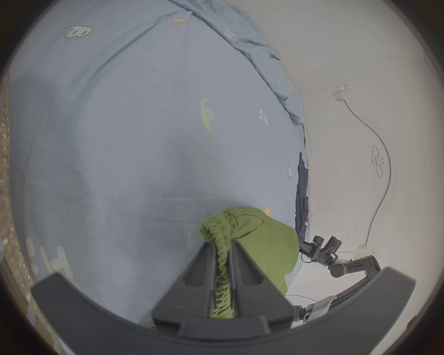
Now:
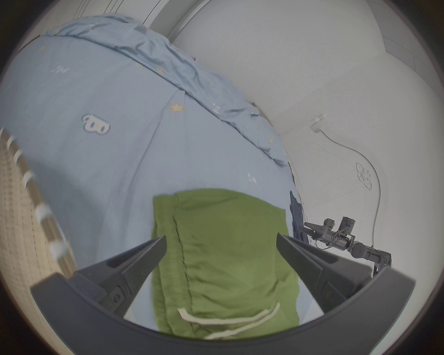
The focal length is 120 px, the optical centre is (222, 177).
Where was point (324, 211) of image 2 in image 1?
[329, 185]
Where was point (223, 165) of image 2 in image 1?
[230, 87]
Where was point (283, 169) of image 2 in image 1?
[296, 127]
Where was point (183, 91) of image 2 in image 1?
[190, 12]
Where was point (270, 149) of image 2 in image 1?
[287, 98]
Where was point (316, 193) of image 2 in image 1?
[325, 163]
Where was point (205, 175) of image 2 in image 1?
[204, 88]
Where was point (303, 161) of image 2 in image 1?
[318, 127]
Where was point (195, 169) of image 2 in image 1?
[191, 77]
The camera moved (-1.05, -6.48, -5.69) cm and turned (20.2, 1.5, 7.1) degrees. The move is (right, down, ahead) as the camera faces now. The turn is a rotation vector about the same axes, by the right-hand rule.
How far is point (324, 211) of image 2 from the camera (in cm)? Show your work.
In image 1: (329, 185)
Lens distortion: too large to triangulate
Depth by eye ≈ 70.8 cm
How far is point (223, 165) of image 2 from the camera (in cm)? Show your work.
In image 1: (230, 87)
Lens distortion: too large to triangulate
Depth by eye ≈ 30.5 cm
